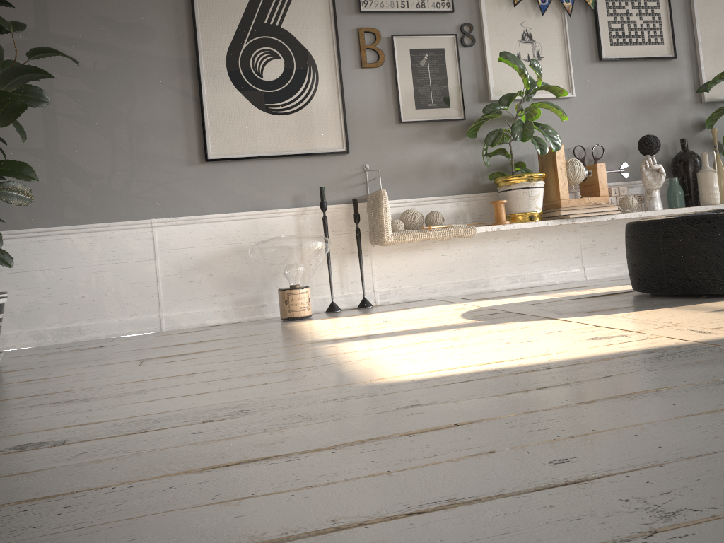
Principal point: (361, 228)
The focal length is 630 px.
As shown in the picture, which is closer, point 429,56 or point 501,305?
point 501,305

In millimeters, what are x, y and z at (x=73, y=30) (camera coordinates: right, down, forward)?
(-1529, -1048, 3311)

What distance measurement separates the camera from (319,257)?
10.4 ft

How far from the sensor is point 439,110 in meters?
3.76

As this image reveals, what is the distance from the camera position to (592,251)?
398 centimetres

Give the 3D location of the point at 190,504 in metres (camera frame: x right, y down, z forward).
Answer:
(-0.24, 0.39, 0.88)

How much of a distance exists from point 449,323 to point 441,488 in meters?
1.68

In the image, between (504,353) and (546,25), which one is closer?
(504,353)

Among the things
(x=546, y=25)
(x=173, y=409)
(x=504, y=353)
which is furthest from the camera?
(x=546, y=25)

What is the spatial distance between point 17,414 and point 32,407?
7cm

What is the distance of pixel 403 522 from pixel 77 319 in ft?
9.57

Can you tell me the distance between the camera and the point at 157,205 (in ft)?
11.0

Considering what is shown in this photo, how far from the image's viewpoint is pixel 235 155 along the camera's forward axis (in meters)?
3.45

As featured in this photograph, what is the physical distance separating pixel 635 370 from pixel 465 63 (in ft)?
9.08

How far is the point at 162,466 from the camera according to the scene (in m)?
1.05

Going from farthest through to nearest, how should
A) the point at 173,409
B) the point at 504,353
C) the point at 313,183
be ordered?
1. the point at 313,183
2. the point at 504,353
3. the point at 173,409

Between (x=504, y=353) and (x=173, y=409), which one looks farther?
(x=504, y=353)

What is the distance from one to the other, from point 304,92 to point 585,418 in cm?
280

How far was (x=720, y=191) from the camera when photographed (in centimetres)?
395

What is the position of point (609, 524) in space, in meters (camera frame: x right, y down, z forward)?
(0.28, 0.33, 0.70)

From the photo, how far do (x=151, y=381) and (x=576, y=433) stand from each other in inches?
51.1

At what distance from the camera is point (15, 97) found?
8.00 ft

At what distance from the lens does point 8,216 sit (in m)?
3.19
